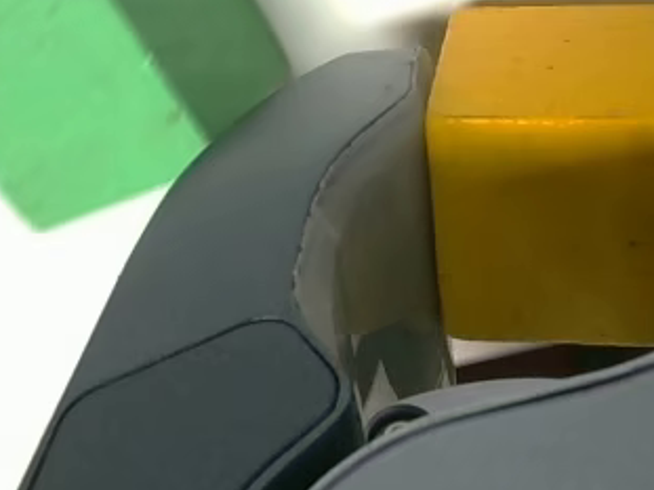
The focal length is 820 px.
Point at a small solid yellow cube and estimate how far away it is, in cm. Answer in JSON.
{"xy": [579, 165], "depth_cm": 10.8}
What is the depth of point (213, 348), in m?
0.07
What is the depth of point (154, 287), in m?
0.08
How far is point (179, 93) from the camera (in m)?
0.12
